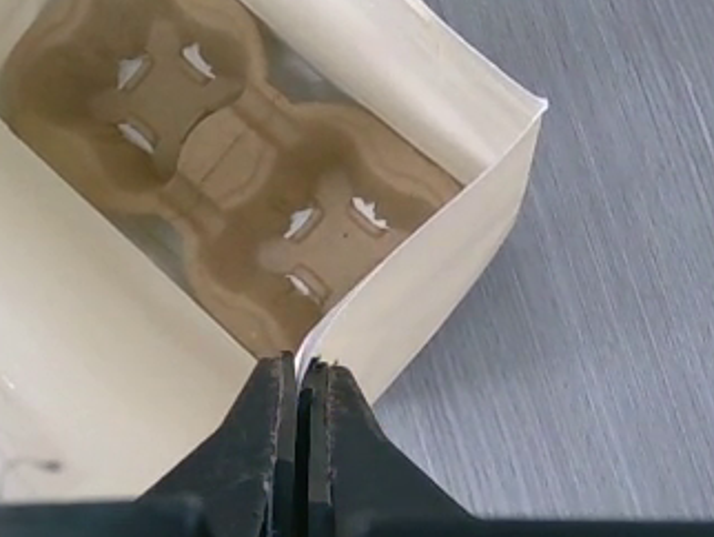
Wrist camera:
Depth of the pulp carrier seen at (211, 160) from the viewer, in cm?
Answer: Maybe 33.9 centimeters.
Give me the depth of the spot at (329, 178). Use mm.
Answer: 340 millimeters, roughly.
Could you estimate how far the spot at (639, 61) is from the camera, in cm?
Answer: Roughly 40.7 centimeters from the viewpoint.
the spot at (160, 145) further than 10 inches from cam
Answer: yes
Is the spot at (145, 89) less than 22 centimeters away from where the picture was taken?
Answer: no
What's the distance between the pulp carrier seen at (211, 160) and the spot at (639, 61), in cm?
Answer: That's roughly 20.7 centimeters.
